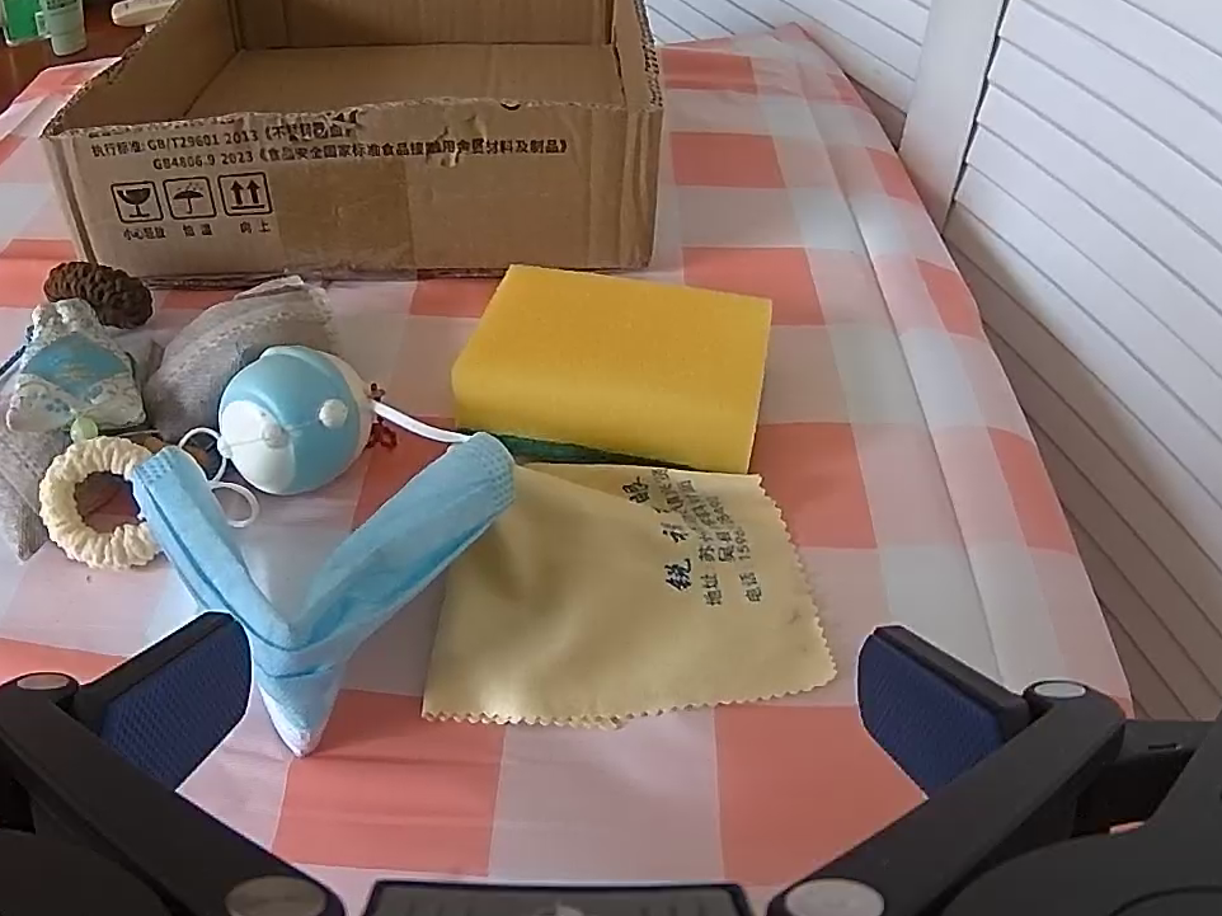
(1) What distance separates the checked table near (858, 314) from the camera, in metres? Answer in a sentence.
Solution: The camera sees the checked table near (858, 314) at a depth of 0.378 metres.
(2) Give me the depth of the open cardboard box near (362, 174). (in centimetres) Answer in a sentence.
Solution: Looking through the camera, the open cardboard box near (362, 174) is about 35.5 centimetres away.
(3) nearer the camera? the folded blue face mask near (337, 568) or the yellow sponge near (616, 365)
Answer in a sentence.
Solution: Of the folded blue face mask near (337, 568) and the yellow sponge near (616, 365), the shallower in depth is the folded blue face mask.
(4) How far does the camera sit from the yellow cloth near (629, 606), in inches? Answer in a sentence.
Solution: Measured from the camera, the yellow cloth near (629, 606) is 10.4 inches away.
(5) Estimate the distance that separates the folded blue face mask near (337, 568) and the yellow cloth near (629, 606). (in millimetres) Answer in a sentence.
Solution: Going straight from the folded blue face mask near (337, 568) to the yellow cloth near (629, 606) covers 87 millimetres.
